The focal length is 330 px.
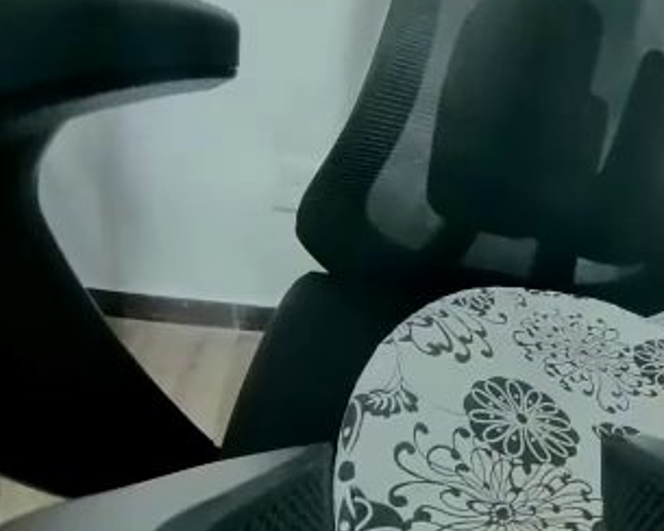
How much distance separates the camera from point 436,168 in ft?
0.858

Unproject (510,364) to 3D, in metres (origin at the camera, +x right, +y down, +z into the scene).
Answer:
(0.117, 0.069, 0.194)

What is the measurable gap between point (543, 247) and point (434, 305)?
15.2cm

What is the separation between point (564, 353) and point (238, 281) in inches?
24.69

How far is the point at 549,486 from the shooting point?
0.118 metres

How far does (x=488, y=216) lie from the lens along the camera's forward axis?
27.6 cm

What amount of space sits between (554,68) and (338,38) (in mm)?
329

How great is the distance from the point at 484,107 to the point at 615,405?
26.2cm

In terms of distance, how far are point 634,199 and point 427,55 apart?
9.91 inches

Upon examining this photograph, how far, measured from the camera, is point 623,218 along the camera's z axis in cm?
24.7

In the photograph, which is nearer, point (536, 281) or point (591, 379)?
point (591, 379)

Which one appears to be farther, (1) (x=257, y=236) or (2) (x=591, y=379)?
(1) (x=257, y=236)

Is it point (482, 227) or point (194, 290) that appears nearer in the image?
point (482, 227)

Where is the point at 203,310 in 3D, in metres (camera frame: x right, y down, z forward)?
(-0.286, 0.094, 0.766)

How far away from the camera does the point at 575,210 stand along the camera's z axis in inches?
10.08

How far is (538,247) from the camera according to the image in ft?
0.923

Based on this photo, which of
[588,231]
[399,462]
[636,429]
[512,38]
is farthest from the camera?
[588,231]

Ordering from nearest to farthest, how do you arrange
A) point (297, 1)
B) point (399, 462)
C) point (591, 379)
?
point (399, 462) → point (591, 379) → point (297, 1)

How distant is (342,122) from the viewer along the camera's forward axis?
0.517 m

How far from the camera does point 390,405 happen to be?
0.146 meters

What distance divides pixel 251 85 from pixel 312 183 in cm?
32.0

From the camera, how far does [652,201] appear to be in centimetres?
23.2

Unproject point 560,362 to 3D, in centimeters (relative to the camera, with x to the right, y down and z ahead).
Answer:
(16.9, 7.6, 20.2)
